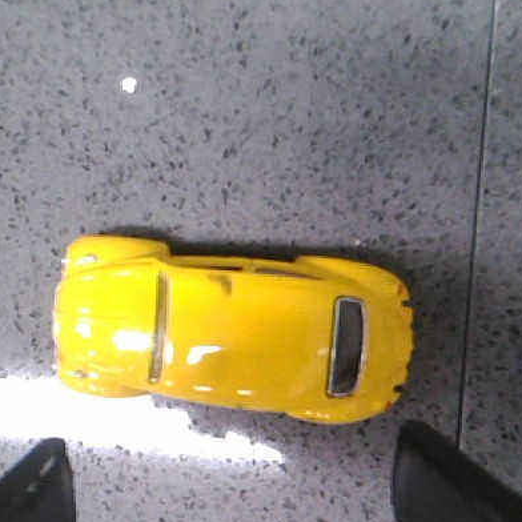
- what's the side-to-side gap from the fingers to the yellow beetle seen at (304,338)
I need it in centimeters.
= right by 1.6
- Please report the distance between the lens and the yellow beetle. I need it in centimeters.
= 16.9
